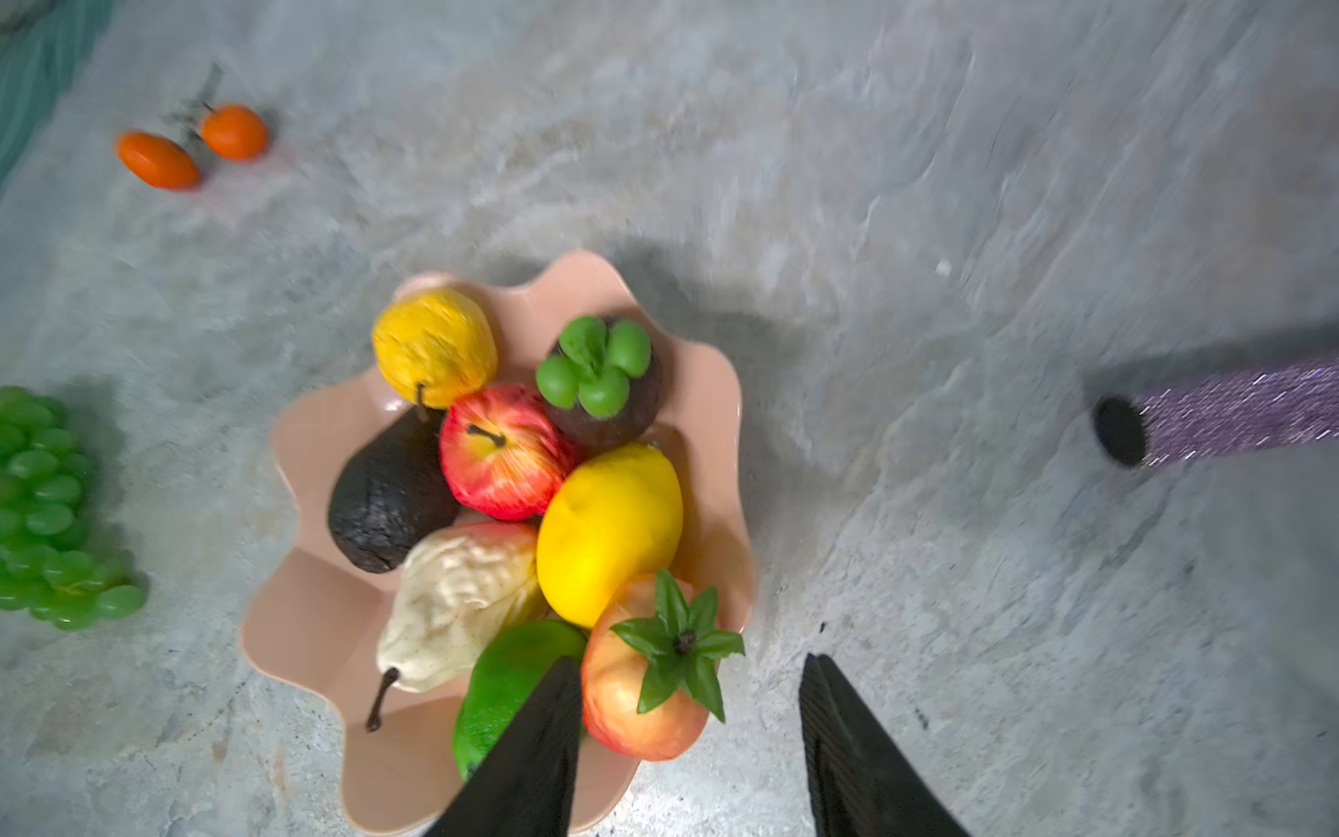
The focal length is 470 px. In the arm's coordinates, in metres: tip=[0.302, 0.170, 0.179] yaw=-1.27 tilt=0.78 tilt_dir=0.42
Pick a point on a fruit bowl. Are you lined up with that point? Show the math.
Fruit bowl: at (318, 612)
Spot straight below the gripper: (709, 632)
Gap right in the picture: about -0.199 m
Gap up in the picture: about 0.002 m
Picture right, in the arm's axes = (cos(yaw), sin(yaw)) = (cos(-1.27), sin(-1.27)) = (0.296, -0.955)
Picture up, in the arm's axes = (-sin(yaw), cos(yaw)) = (0.955, 0.296)
Move = gap right * picture right + gap up * picture up = -0.199 * (0.296, -0.955) + 0.002 * (0.955, 0.296) = (-0.057, 0.191) m
Target = tip + move = (0.302, 0.170) + (-0.057, 0.191) = (0.245, 0.361) m
Distance to move = sqrt((-0.057)^2 + 0.191^2) = 0.199 m
Lined up (within 0.02 m)? 0.199 >= 0.02, so no
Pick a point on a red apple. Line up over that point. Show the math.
Red apple: at (509, 457)
Spot straight below the gripper: (709, 632)
Gap right in the picture: about -0.092 m
Gap up in the picture: about 0.066 m
Picture right, in the arm's axes = (cos(yaw), sin(yaw)) = (cos(-1.27), sin(-1.27)) = (0.296, -0.955)
Picture up, in the arm's axes = (-sin(yaw), cos(yaw)) = (0.955, 0.296)
Move = gap right * picture right + gap up * picture up = -0.092 * (0.296, -0.955) + 0.066 * (0.955, 0.296) = (0.036, 0.107) m
Target = tip + move = (0.302, 0.170) + (0.036, 0.107) = (0.338, 0.277) m
Distance to move = sqrt(0.036^2 + 0.107^2) = 0.113 m
Lined up to begin with (within 0.02 m)? 0.113 >= 0.02, so no
